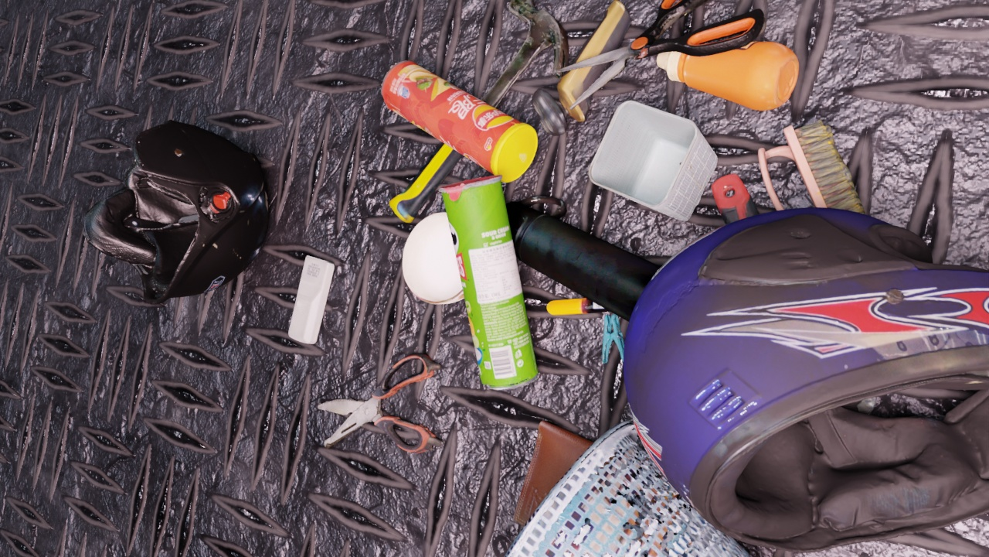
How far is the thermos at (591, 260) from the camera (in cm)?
78.9
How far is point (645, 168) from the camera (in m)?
0.693
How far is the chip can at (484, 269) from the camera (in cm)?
80.4
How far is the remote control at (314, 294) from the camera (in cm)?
103.8
